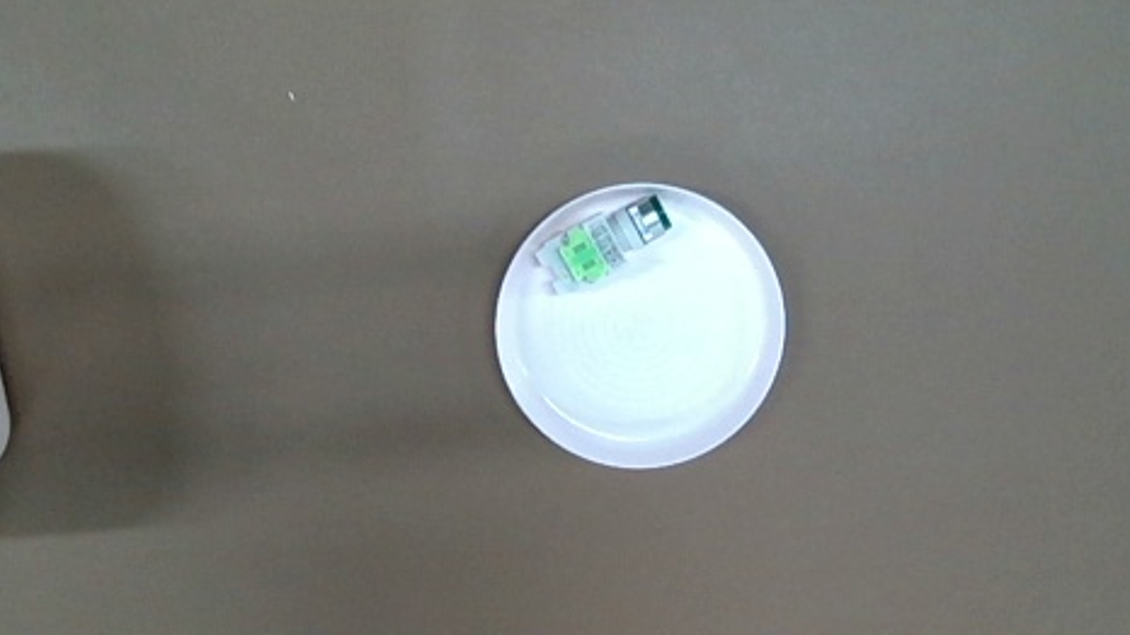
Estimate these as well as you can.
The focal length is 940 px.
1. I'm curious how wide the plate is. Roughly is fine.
184 millimeters.
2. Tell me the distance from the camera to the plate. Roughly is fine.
623 millimeters.
